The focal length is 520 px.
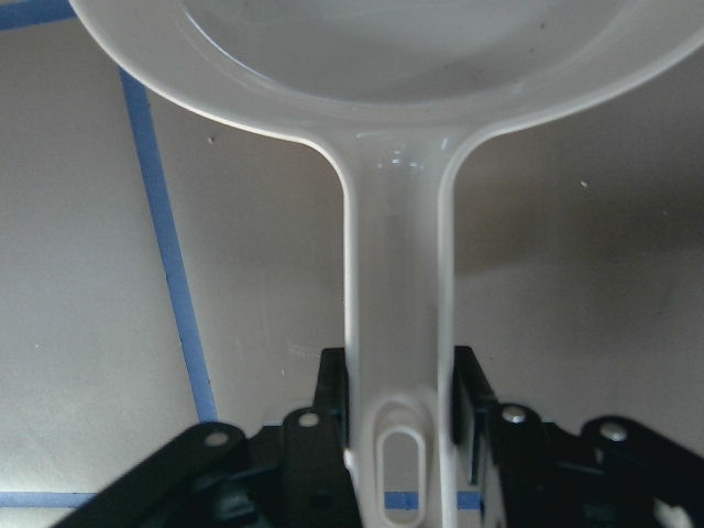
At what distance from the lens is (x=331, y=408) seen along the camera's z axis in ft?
0.393

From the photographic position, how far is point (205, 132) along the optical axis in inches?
8.48

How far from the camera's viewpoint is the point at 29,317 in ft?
0.821

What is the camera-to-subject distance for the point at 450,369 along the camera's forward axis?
14.7cm

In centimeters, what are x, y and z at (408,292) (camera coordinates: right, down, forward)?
(1.4, 0.9, 15.0)

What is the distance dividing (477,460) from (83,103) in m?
0.210

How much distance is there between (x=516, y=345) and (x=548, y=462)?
133mm

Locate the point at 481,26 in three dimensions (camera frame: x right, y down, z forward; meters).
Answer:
(0.044, -0.085, 0.187)

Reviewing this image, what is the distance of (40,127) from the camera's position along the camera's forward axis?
224mm

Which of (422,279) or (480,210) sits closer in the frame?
(422,279)

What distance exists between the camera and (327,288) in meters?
0.226

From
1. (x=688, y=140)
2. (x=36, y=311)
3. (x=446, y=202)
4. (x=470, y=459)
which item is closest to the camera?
(x=470, y=459)

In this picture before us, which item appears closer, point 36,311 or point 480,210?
point 480,210

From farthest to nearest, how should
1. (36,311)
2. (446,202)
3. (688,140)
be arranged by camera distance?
(36,311)
(688,140)
(446,202)

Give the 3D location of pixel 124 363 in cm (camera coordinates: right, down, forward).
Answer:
(-11.5, 4.9, 25.0)

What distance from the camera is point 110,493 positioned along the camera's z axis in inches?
3.42

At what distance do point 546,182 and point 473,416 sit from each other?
117mm

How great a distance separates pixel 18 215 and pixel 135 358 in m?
0.085

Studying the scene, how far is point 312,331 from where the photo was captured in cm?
23.3

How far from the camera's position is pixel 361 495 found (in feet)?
0.488

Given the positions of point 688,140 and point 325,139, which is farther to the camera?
point 688,140

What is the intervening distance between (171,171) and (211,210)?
0.024 m

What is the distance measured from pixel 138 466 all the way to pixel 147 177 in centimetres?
15.9
